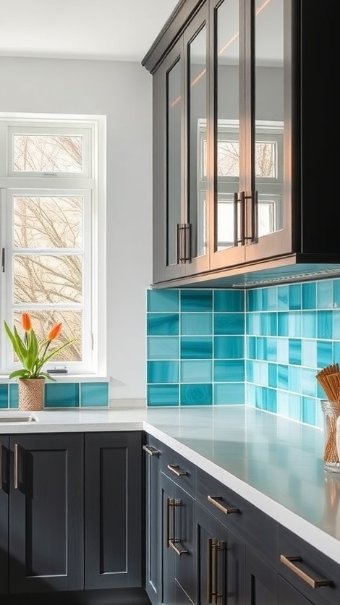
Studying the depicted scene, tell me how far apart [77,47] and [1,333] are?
1.41 meters

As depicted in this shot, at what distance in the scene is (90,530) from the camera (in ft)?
12.4

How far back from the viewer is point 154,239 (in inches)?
171

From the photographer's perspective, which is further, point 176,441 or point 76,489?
point 76,489

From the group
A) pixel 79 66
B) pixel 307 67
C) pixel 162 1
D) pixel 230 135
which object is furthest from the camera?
pixel 79 66

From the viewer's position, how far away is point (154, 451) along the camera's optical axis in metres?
3.53

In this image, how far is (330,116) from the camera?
2.26 meters

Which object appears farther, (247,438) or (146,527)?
(146,527)

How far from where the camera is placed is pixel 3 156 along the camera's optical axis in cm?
444

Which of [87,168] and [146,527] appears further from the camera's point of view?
[87,168]

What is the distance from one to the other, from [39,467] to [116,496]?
0.34 metres

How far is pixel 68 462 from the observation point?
375 cm

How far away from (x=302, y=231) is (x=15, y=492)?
6.53 ft

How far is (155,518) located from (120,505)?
259 mm

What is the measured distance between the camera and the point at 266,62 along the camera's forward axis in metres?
2.50

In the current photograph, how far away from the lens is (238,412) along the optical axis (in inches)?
158

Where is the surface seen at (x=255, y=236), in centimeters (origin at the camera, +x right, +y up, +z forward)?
(24, 19, 261)

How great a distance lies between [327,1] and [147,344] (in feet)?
7.78

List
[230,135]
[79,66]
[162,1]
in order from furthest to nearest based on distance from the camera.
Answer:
[79,66] → [162,1] → [230,135]

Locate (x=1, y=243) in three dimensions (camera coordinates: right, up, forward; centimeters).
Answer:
(-82, 29, 444)

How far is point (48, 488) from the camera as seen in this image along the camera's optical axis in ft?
12.3

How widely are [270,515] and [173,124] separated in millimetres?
2269

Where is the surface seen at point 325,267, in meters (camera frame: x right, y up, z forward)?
(0.43, 0.10, 2.53)
